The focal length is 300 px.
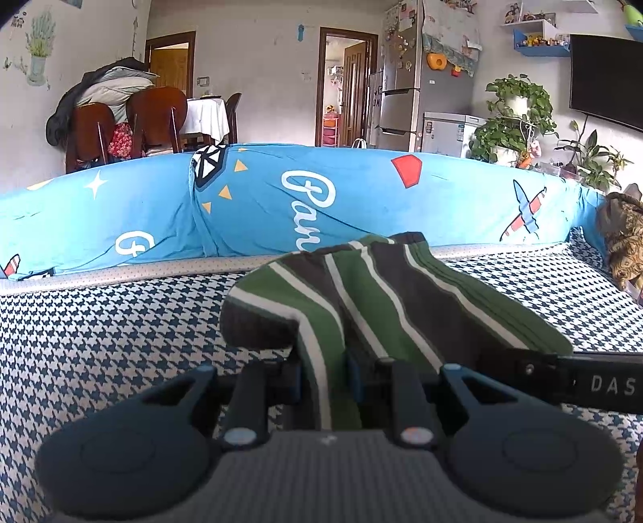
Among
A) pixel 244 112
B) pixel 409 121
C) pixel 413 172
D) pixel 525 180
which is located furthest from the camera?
pixel 244 112

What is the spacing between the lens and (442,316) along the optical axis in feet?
0.601

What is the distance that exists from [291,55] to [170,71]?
1725 mm

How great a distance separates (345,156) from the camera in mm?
467

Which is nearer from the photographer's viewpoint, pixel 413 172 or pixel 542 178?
pixel 413 172

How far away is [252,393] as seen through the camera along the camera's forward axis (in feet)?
0.251

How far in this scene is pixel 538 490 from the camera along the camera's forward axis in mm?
35

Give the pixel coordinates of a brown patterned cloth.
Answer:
[622, 241]

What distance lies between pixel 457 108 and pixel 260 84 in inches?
106.79

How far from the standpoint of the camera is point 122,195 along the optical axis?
15.50 inches

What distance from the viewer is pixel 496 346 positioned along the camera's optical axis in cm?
15.2

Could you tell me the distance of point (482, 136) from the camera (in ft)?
4.912

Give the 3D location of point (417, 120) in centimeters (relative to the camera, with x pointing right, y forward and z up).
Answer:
(70.4, 206.1, 124.4)

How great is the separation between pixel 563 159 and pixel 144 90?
2.419 m

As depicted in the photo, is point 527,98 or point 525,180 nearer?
point 525,180

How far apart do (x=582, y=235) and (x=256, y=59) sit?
13.878 feet

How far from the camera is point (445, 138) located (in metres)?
1.824

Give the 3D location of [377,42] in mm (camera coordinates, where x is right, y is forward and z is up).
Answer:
(730, 3374, 3479)

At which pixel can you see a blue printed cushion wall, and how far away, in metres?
(321, 200), 0.467 metres
